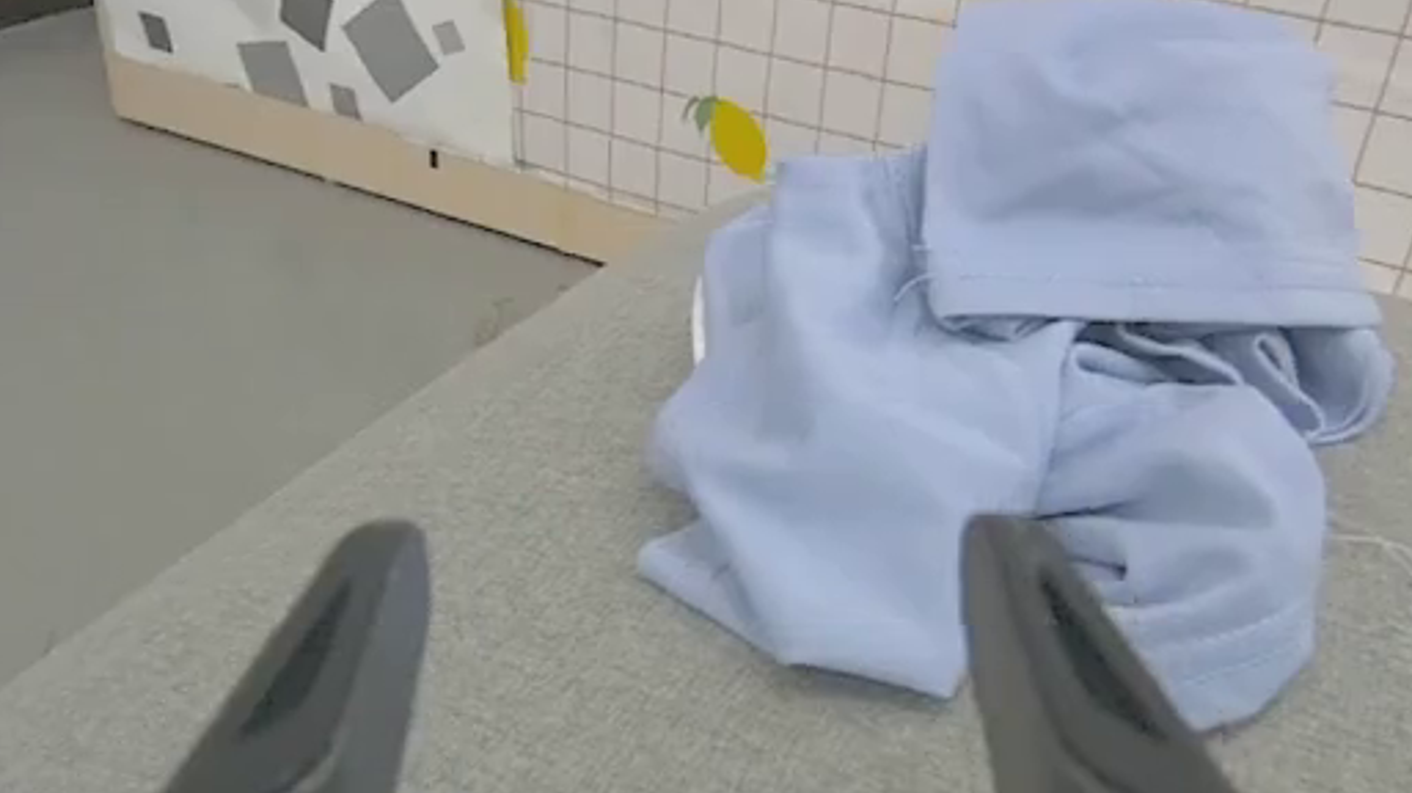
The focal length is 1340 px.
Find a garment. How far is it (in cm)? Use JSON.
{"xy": [1047, 312], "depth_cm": 32.8}
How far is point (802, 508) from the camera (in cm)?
30.1
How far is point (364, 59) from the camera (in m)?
1.319
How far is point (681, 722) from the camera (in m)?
0.285
